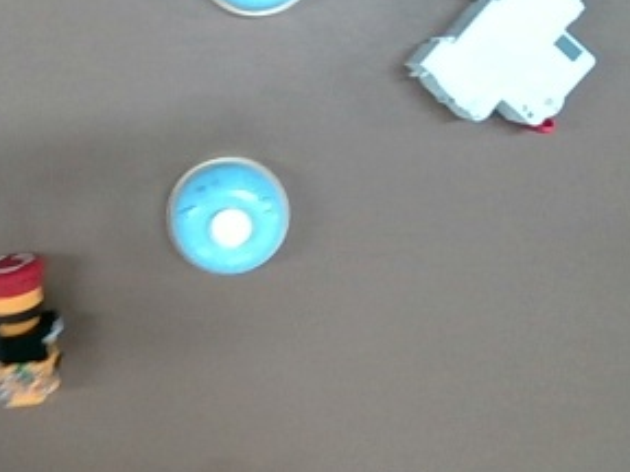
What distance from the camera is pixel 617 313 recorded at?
507 millimetres

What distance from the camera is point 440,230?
483mm

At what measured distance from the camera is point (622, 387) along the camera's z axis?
1.695ft

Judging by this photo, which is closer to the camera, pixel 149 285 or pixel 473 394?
pixel 149 285

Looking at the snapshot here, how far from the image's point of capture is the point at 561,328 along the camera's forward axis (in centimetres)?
50.4

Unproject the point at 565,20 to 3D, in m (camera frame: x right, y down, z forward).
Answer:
(0.121, -0.106, 0.431)

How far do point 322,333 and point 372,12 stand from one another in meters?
0.18

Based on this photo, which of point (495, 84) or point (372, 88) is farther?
point (372, 88)

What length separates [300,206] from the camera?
0.47 m

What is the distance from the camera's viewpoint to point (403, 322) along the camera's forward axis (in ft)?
1.61

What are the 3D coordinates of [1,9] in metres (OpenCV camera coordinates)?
(-0.165, -0.120, 0.424)

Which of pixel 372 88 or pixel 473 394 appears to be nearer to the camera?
pixel 372 88

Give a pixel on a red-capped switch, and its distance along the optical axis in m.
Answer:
(20, 331), 0.437 m

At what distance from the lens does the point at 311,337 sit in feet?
1.59

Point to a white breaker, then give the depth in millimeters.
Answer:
(504,44), 429 millimeters

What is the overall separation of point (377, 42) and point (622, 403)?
9.88 inches

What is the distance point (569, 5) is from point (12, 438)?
1.243 ft

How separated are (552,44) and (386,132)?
9.3 cm

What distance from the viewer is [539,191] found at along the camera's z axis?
1.592ft
